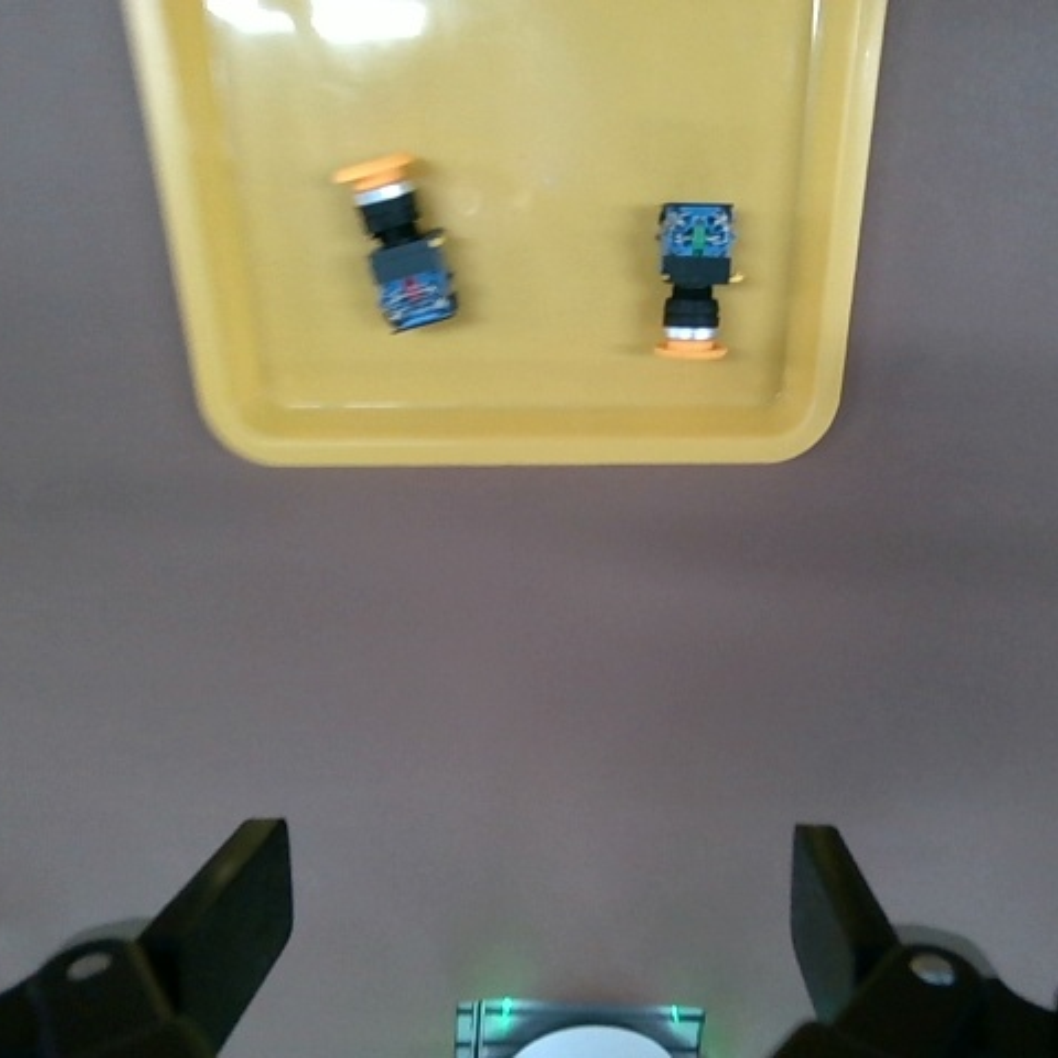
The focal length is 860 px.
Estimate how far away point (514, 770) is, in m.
0.569
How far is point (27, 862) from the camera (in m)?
0.585
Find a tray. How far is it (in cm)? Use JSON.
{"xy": [558, 133], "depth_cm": 41.8}
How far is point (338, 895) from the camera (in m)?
0.608
